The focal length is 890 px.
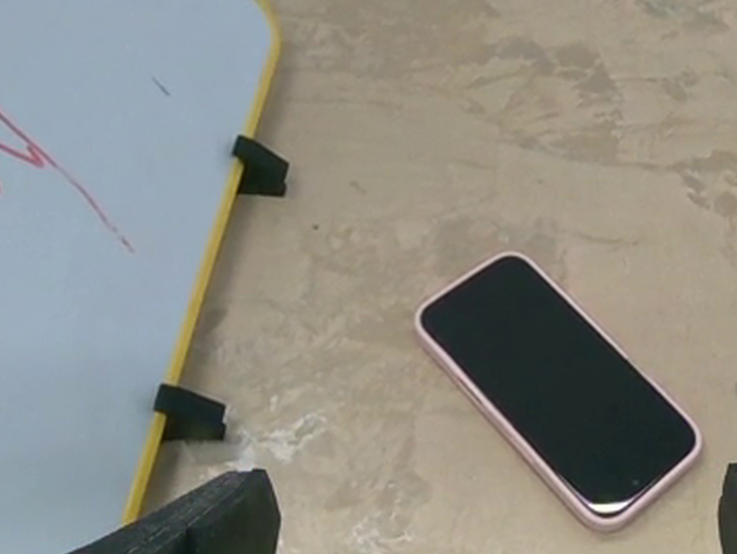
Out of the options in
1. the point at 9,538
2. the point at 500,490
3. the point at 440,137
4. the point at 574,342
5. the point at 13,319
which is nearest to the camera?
the point at 9,538

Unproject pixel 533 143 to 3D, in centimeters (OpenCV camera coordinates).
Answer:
(10.0, -8.0, 53.2)

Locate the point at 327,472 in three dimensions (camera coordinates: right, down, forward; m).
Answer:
(-0.018, 0.093, 0.427)

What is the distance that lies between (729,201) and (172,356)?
31.9cm

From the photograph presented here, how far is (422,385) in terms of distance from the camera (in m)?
0.449

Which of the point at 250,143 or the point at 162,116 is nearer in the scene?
the point at 162,116

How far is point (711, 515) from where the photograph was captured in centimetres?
39.8

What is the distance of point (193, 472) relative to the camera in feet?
1.421

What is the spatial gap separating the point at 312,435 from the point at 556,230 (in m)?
0.177

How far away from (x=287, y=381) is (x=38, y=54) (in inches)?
7.14

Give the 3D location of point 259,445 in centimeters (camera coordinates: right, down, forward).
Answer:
(-5.0, 8.1, 43.8)

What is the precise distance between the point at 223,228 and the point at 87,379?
0.114 meters

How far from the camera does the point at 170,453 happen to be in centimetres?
43.8

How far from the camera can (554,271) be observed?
1.576 ft

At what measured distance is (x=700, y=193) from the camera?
0.505m

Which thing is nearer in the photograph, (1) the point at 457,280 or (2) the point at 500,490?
(2) the point at 500,490

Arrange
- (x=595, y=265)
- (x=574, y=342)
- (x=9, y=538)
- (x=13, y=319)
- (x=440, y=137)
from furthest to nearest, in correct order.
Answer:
(x=440, y=137) → (x=595, y=265) → (x=574, y=342) → (x=13, y=319) → (x=9, y=538)

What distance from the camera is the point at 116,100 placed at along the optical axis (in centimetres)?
45.1

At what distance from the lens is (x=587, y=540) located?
15.69 inches

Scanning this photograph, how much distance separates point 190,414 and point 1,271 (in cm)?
9.6

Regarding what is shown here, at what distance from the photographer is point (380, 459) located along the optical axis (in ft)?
1.407

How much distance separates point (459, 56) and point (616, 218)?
0.504 ft
